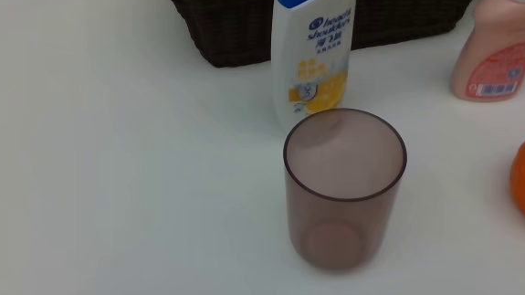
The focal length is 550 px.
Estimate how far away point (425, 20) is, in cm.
50.3
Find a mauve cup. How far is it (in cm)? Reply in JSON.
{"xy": [344, 153], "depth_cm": 36.1}
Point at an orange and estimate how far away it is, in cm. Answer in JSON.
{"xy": [522, 167], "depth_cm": 38.9}
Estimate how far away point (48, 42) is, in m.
0.55
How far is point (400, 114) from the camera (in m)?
0.47
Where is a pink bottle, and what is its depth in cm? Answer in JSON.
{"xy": [490, 71], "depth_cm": 45.1}
